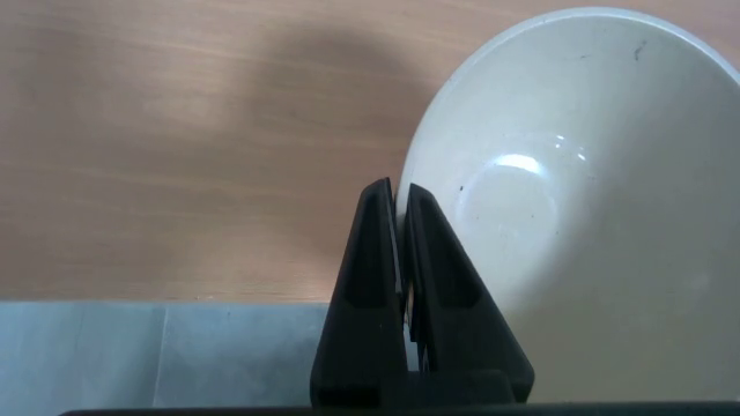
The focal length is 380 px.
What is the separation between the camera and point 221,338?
861mm

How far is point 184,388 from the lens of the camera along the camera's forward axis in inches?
32.54

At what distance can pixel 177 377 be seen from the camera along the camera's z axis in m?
0.827

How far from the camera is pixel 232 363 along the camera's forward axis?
85.8cm

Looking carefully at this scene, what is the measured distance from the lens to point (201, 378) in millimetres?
838

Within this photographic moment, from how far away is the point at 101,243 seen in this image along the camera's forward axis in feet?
0.687

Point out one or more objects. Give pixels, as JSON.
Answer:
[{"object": "bowl", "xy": [578, 208]}]
